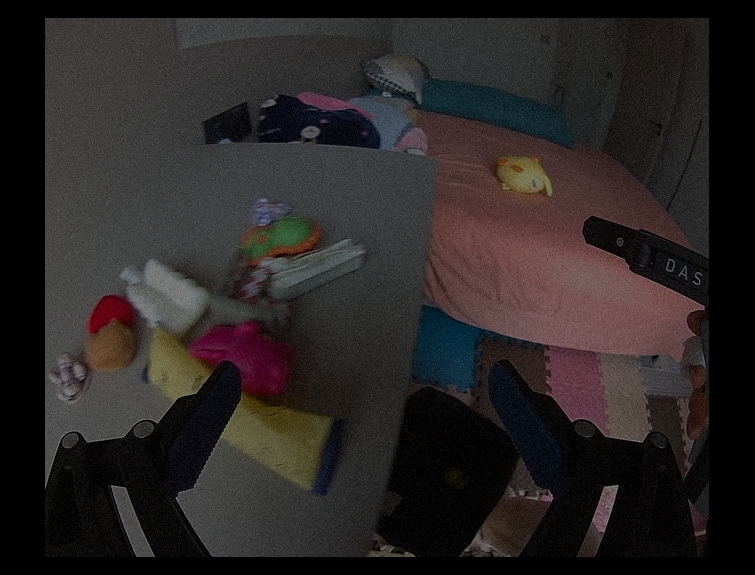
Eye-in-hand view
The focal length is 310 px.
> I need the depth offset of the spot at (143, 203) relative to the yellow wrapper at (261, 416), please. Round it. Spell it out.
eight inches
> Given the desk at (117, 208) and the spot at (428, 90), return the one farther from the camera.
the spot at (428, 90)
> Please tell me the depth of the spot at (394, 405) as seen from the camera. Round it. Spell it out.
seven inches
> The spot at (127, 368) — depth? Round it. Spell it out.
seven inches
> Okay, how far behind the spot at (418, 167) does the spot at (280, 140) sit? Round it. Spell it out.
eight inches
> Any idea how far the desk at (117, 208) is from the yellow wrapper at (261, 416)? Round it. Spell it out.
seventeen inches
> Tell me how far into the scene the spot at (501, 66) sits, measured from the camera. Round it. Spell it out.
eighty-three inches
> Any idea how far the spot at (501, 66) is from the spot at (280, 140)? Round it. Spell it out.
one hundred five inches
